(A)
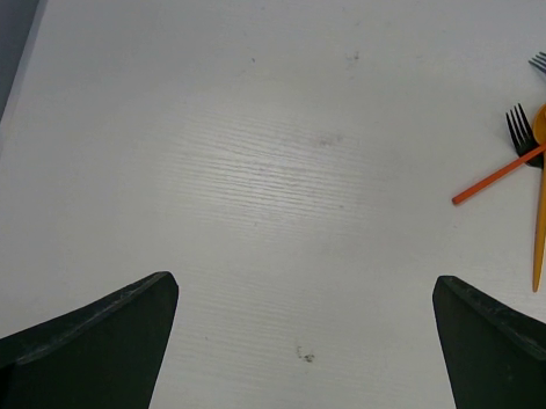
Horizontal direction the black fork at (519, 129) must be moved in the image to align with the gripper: left.
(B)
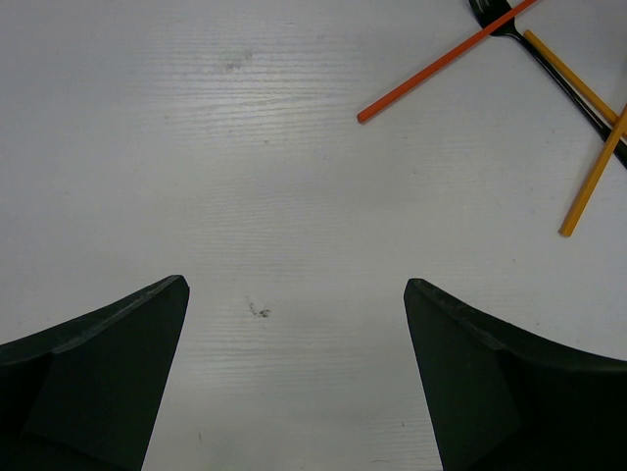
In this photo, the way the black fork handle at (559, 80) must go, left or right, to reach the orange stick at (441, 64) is left.
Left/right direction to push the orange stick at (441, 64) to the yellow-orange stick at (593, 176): right.
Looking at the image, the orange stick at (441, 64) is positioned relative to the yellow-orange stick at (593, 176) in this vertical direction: up.
